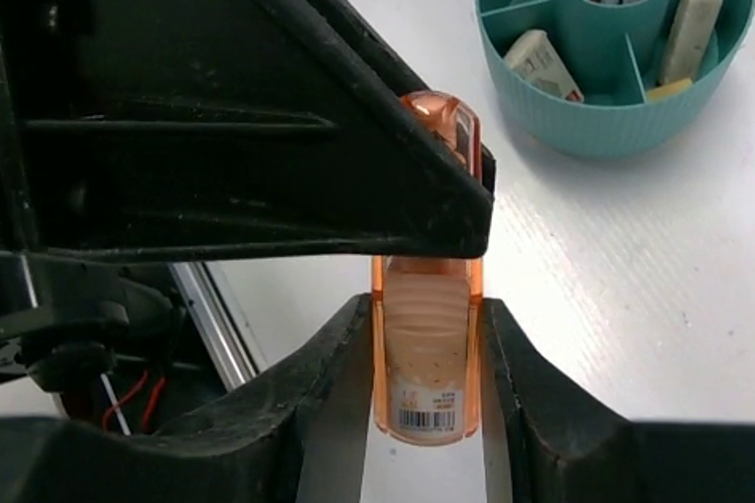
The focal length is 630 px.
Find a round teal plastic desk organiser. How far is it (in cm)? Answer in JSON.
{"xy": [608, 45], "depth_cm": 33.7}
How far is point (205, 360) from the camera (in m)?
0.410
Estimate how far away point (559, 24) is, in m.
0.347
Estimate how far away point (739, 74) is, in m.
0.410
